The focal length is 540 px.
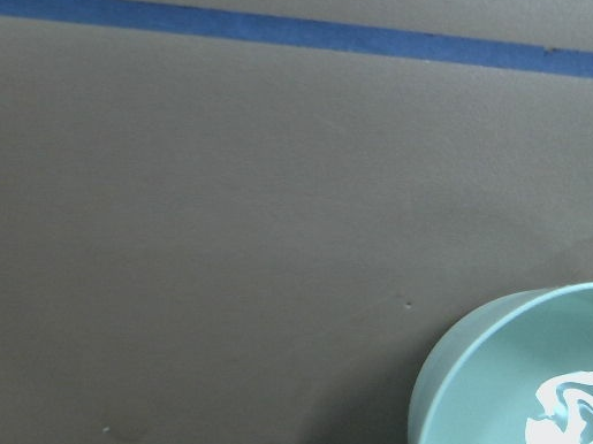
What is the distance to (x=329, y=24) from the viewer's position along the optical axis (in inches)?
7.60

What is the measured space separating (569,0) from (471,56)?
0.144ft

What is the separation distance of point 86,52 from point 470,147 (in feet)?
0.461

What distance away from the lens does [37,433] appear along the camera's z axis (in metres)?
0.192

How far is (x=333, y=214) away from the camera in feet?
0.643

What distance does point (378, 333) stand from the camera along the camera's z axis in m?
0.199

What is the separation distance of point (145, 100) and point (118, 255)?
55 millimetres

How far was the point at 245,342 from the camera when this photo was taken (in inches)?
7.71

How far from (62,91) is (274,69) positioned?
7.3 cm

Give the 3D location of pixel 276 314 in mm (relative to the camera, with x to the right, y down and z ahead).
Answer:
(-7, 34, 196)

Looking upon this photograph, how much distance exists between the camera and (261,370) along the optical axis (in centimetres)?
19.7

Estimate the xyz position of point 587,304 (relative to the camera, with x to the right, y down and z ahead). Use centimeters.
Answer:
(11.0, 3.1, 19.7)

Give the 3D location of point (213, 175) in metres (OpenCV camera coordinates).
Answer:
(-0.029, -0.017, 0.192)

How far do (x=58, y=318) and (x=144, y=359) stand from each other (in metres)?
0.033

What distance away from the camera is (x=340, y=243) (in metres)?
0.197

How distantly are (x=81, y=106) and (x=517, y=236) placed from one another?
16.5 centimetres

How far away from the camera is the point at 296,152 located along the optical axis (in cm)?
19.4

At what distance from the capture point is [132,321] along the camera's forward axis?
19.2 centimetres
